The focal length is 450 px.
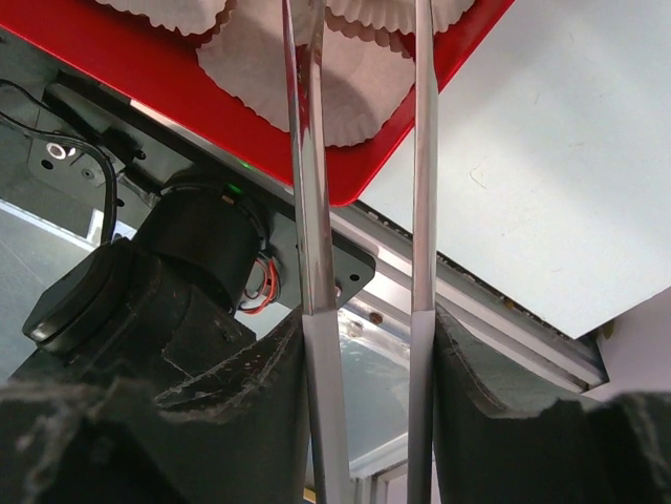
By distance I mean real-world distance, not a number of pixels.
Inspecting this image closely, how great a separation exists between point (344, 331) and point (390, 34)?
210mm

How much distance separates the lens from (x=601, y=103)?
0.675ft

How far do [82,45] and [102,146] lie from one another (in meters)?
0.090

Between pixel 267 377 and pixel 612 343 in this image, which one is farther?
pixel 612 343

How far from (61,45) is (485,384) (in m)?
0.178

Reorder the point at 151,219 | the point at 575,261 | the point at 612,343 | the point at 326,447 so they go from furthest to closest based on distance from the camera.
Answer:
the point at 612,343
the point at 575,261
the point at 151,219
the point at 326,447

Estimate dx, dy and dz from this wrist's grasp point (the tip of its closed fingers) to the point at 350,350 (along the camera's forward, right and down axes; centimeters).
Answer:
(20.4, 0.1, 5.8)

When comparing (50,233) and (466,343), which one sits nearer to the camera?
(466,343)

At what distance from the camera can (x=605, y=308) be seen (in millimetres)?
293

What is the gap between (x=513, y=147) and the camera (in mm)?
227

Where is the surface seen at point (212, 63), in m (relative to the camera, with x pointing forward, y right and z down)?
(0.203, -0.054, -0.083)

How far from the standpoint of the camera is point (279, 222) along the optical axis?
0.888 feet

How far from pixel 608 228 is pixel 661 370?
5.28 inches

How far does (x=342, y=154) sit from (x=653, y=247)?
0.644 ft

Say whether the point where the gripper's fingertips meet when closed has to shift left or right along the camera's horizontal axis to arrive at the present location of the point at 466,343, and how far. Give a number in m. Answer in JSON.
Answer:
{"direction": "right", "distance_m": 0.018}

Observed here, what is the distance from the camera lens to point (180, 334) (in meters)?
0.166

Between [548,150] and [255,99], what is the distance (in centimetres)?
14.8

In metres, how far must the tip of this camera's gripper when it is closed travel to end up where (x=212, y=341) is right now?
0.065

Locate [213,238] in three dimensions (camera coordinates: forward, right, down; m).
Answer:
(0.228, -0.060, -0.006)

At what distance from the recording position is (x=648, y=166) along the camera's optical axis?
8.77 inches

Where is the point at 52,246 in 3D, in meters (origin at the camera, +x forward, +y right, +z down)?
(0.315, -0.188, -0.004)

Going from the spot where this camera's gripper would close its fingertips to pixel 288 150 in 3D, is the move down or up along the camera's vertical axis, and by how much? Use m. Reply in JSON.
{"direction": "up", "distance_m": 0.062}

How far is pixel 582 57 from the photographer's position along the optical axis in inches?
7.63

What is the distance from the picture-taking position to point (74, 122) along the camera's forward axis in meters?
0.246

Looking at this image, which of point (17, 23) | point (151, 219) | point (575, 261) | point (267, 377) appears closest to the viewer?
point (267, 377)

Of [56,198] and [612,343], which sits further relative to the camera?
[612,343]

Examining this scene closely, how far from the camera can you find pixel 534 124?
0.713ft
